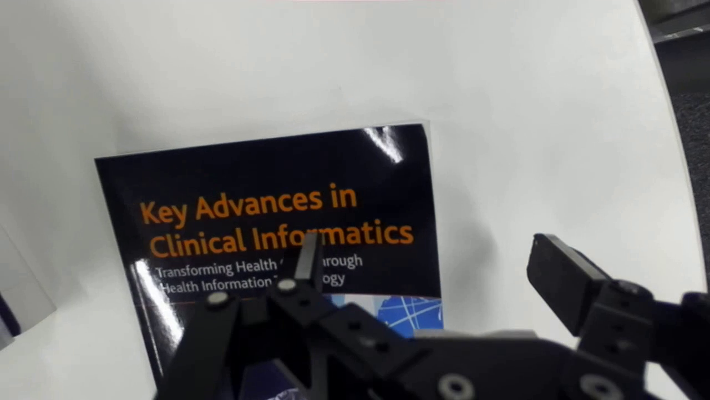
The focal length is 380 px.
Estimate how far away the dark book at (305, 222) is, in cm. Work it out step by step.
Physical size ≈ 16.3 cm
Endpoints: (125, 271), (432, 188)
Size in pixels = √((432 − 125)² + (271 − 188)²) = 318 px
Distance from the camera = focal length × physical size / size in pixels = 380 × 16.3 / 318 = 19.5 cm
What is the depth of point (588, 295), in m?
0.12
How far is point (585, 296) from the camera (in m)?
0.12
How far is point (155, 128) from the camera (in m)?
0.18
